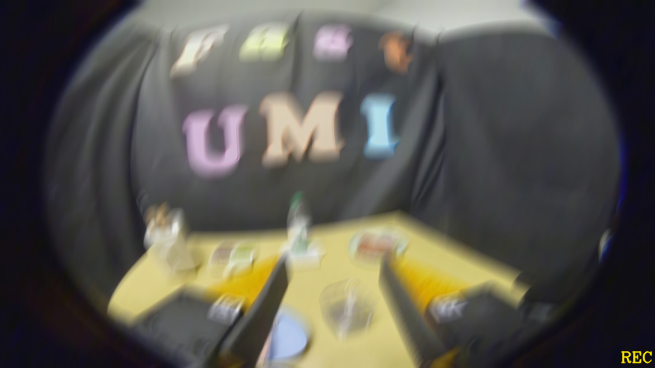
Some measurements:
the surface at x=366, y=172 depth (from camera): 90.1 centimeters
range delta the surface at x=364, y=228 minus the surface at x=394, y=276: 70.1 centimeters
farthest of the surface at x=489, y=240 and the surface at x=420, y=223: The surface at x=420, y=223
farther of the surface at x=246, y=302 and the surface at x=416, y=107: The surface at x=416, y=107
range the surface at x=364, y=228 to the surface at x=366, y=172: 29.4 centimeters
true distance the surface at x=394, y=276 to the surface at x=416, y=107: 99.9 centimeters
